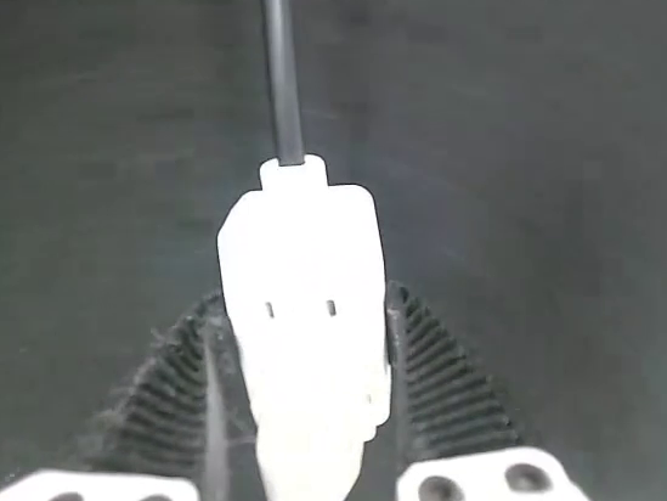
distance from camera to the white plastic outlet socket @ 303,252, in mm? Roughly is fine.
Approx. 106 millimetres

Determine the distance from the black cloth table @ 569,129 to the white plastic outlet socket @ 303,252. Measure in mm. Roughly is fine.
Approx. 89 millimetres

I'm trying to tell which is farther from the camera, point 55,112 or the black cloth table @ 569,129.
The black cloth table @ 569,129

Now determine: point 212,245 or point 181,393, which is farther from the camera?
Point 212,245

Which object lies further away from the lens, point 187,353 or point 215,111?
Point 215,111

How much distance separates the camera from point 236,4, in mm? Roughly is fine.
Approx. 122 millimetres

